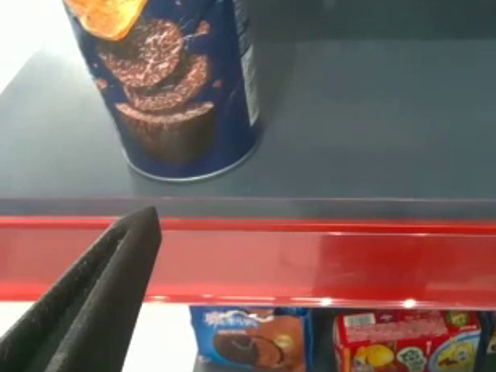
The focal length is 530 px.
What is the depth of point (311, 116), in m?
0.248
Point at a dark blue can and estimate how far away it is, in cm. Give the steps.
Pixel: (169, 76)
Edge pixels: (93, 76), (251, 56)
Size in pixels = sqrt((251 - 93)**2 + (76 - 56)**2) = 159 px
Actual size ~ 6.0 cm
Distance = focal length * actual size / size in pixels = 530 * 6.0 / 159 = 20.0 cm
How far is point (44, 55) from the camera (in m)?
0.293
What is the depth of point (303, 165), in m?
0.227
